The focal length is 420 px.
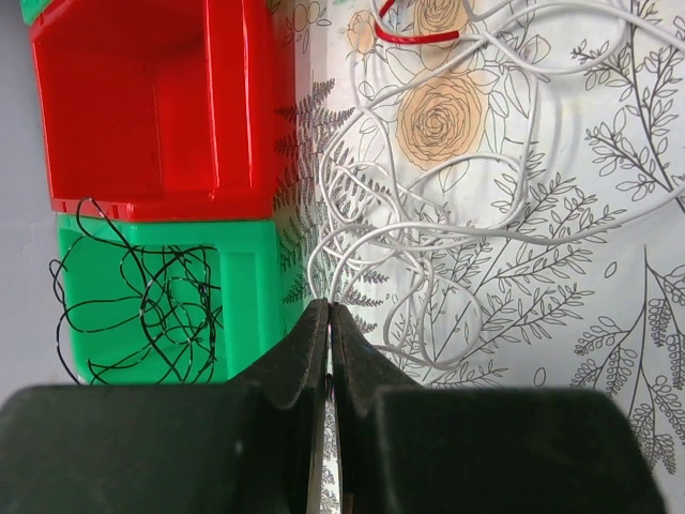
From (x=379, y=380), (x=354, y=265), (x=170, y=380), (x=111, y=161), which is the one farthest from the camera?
(x=111, y=161)

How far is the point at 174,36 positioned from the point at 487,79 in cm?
20.5

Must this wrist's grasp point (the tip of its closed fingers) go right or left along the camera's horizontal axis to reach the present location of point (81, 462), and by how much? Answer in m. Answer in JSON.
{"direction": "left", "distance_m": 0.017}

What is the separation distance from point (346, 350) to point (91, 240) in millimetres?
271

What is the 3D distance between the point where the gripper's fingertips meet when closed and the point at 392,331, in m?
0.061

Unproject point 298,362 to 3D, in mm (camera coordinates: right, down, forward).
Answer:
(-8, 22, 89)

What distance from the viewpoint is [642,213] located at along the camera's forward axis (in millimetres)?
124

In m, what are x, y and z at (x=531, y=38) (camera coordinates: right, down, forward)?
(0.067, -0.075, 0.141)

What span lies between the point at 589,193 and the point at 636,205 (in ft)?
0.045

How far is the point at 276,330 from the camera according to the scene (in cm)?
22.0

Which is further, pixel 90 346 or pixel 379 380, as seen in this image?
pixel 90 346

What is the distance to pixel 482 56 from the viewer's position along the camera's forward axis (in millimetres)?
153

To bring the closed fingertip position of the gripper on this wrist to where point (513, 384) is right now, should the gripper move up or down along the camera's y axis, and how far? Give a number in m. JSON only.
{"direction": "down", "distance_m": 0.031}

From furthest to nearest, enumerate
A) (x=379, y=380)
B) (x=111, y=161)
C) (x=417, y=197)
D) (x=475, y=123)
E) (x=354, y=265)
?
(x=111, y=161)
(x=354, y=265)
(x=417, y=197)
(x=475, y=123)
(x=379, y=380)

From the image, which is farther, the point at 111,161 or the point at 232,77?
the point at 111,161

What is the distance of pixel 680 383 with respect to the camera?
0.416ft

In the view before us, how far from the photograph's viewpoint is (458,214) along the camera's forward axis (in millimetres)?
169

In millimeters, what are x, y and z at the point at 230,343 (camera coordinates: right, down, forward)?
(-54, 43, 217)

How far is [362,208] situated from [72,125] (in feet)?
0.725

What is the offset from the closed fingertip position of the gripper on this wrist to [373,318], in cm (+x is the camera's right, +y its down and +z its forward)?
(2.1, 1.1, 5.9)

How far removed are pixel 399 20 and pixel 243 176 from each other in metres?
0.097

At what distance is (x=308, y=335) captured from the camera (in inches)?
4.19

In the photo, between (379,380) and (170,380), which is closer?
(379,380)

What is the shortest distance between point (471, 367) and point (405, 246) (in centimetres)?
5.9

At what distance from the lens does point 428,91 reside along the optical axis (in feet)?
0.556

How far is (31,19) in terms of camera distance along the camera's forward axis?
26.1 centimetres

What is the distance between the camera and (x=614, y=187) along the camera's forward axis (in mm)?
131
